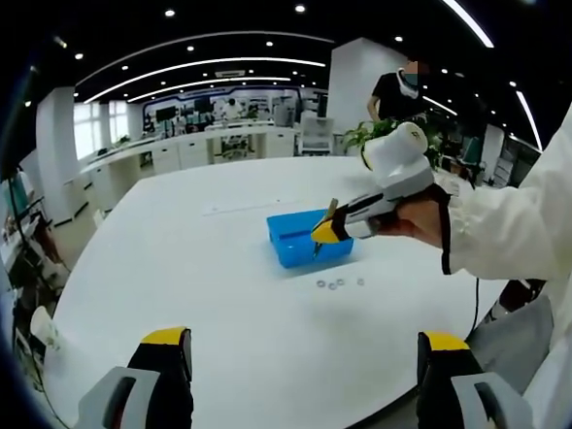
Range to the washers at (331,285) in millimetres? 342 millimeters.
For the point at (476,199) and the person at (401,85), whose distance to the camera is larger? The person at (401,85).
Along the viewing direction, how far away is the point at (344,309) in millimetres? 296 millimeters.
